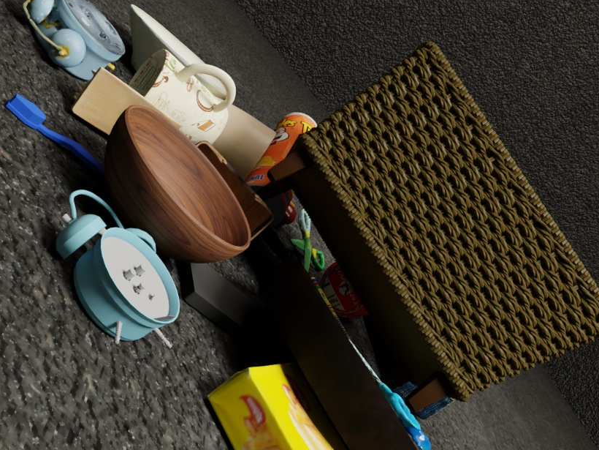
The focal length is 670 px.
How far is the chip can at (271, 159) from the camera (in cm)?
88.3
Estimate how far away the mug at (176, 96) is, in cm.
72.0
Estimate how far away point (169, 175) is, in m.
0.514
